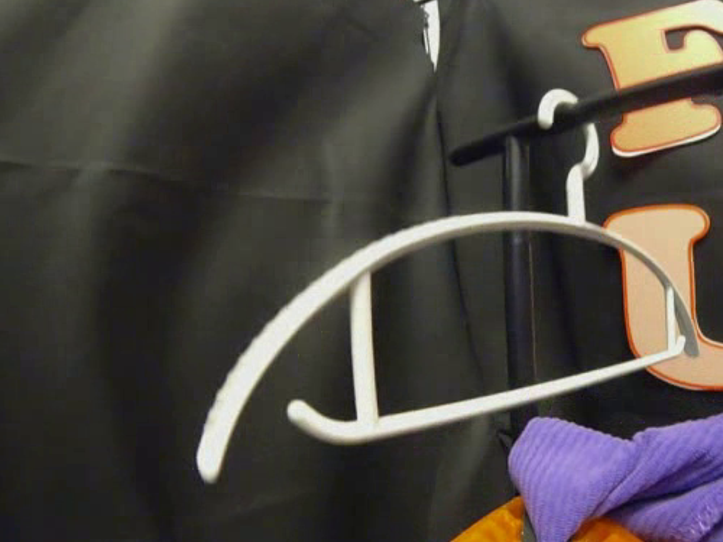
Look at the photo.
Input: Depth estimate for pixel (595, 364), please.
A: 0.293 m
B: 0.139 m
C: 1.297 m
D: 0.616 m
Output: D
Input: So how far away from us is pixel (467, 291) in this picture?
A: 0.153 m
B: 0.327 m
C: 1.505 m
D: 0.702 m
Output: D
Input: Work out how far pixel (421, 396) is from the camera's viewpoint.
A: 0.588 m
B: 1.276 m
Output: A
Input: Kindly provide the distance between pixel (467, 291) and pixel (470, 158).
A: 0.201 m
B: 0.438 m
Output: B
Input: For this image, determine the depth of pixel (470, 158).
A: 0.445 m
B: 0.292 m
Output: B
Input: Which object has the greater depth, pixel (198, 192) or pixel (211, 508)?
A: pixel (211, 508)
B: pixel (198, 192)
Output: B
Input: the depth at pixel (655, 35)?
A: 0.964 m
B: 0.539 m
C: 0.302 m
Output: B
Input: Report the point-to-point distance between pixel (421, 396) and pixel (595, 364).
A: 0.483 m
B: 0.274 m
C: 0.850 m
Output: B
